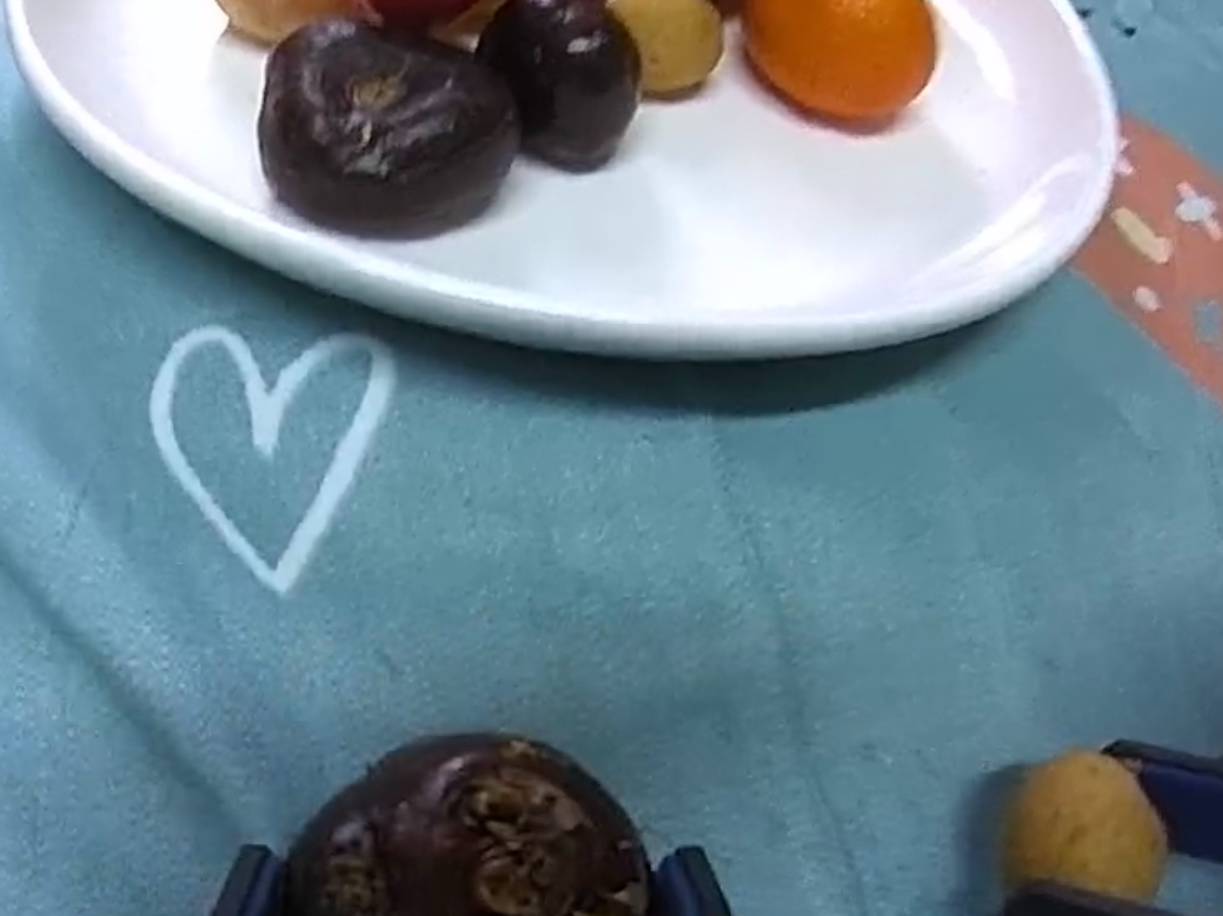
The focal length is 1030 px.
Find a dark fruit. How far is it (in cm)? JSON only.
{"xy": [471, 893], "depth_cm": 10.8}
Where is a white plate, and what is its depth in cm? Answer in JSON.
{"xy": [739, 231], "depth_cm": 18.7}
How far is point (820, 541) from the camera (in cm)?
16.5
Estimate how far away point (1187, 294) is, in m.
0.201
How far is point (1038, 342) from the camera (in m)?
0.189
